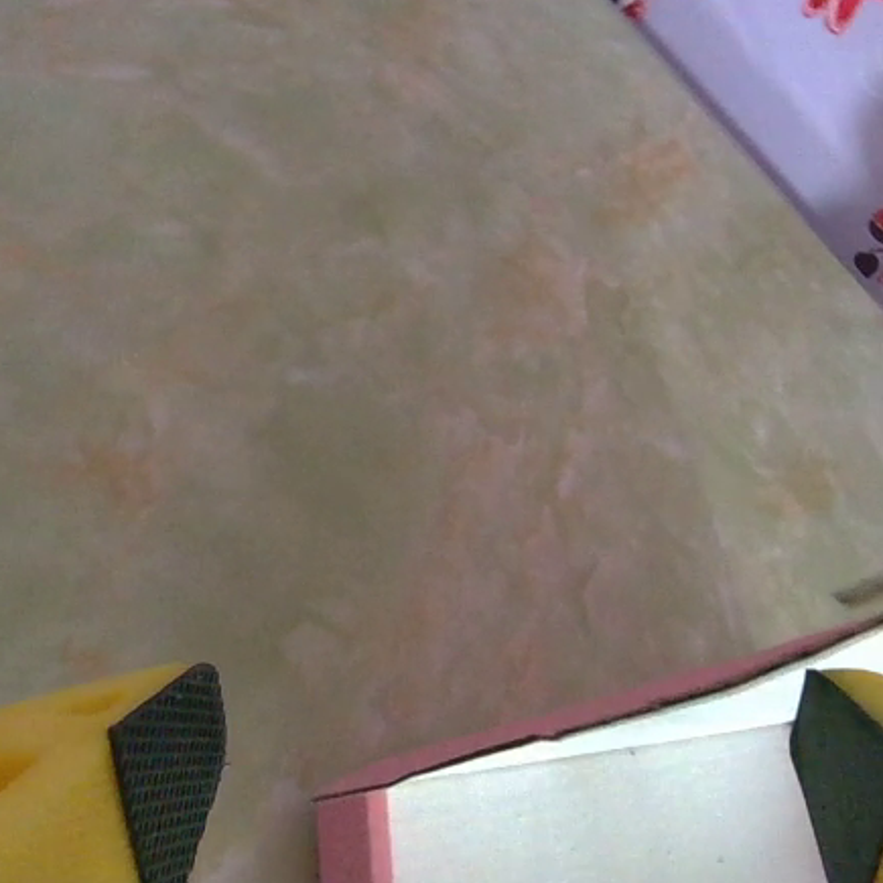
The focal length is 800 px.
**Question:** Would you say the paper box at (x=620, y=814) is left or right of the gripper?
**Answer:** Right

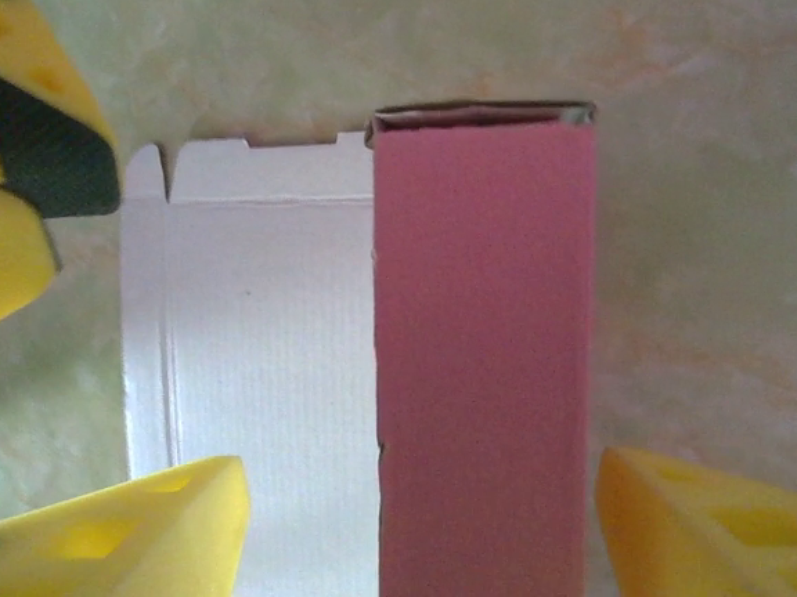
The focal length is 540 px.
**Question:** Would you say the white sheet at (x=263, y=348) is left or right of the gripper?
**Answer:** Left

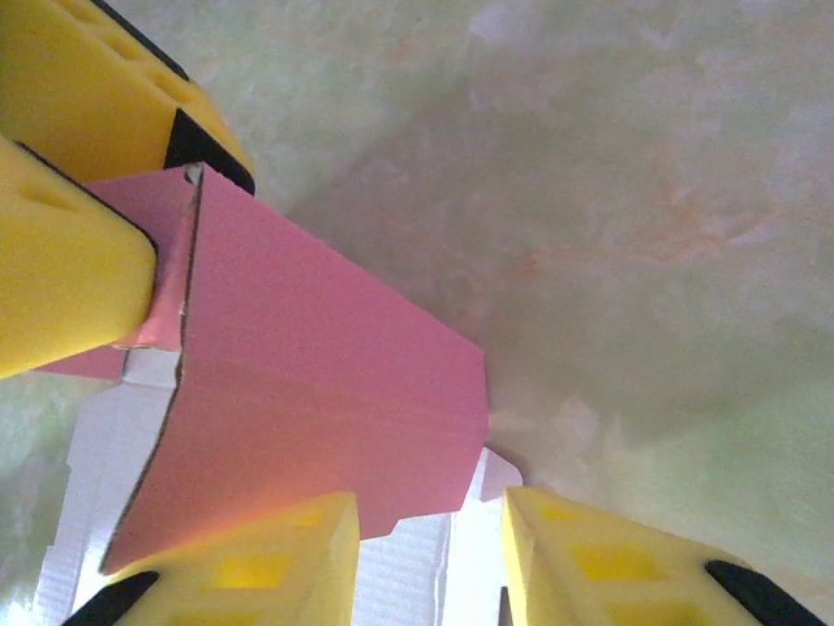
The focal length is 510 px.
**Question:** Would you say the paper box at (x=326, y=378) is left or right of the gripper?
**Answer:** Left

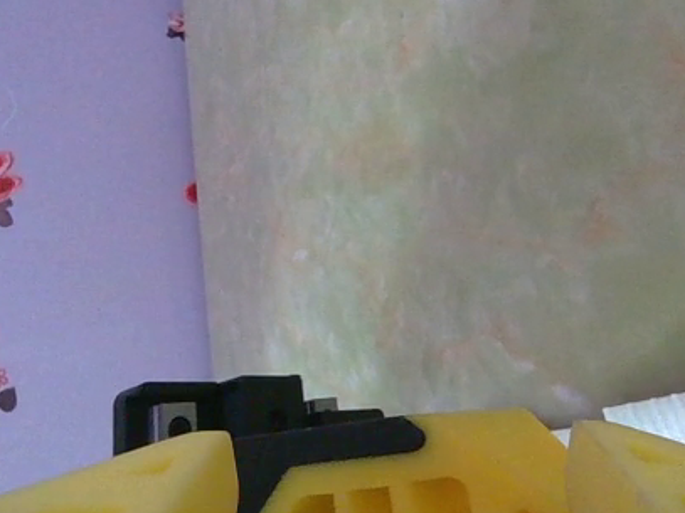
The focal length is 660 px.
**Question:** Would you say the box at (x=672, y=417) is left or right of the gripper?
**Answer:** Right

